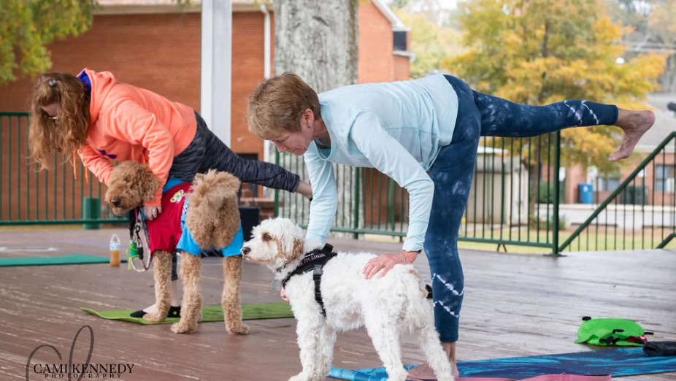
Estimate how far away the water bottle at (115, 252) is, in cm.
778.9
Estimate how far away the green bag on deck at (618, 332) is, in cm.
435.5
